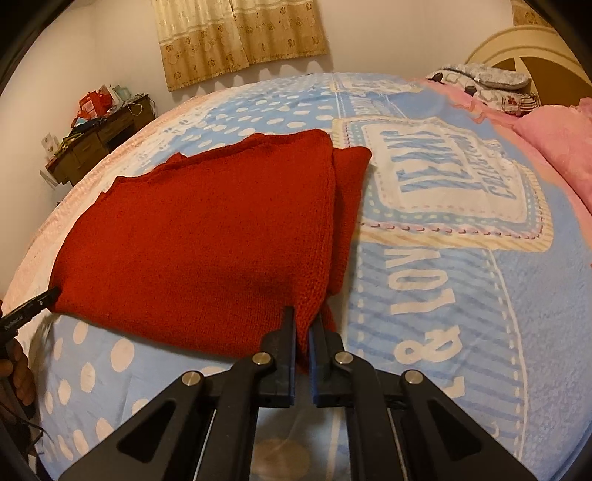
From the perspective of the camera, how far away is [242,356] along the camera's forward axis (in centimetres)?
11.1

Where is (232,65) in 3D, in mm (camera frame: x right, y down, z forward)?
(-557, -1579, 1347)

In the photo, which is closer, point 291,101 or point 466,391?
point 466,391

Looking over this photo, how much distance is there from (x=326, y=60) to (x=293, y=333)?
6.738 feet

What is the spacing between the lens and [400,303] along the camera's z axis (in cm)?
12.4

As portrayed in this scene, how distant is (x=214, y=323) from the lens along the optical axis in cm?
12.0

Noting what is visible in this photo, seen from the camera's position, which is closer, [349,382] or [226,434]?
[226,434]

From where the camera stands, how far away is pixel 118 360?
4.75 inches

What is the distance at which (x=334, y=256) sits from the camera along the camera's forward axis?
14.1 centimetres

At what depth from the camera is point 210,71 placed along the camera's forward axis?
1.380 metres

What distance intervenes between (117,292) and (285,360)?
15.9 cm

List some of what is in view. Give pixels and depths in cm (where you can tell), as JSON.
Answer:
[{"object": "red sweater", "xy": [207, 237], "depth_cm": 16.2}, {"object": "pink pillow", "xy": [562, 148]}]

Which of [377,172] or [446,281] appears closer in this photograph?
[446,281]

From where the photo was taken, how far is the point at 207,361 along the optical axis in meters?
0.119

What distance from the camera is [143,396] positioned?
0.104m

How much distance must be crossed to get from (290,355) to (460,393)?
9.7 cm

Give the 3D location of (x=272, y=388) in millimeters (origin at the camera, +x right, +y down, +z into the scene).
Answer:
(-9, 45, 65)

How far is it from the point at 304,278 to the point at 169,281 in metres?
0.097
